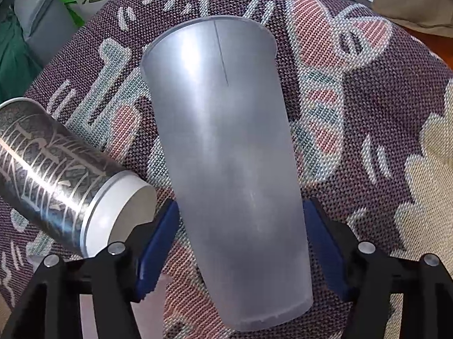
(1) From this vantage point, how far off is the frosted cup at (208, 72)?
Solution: 10 centimeters
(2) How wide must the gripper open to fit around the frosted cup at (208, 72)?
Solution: 6 centimeters
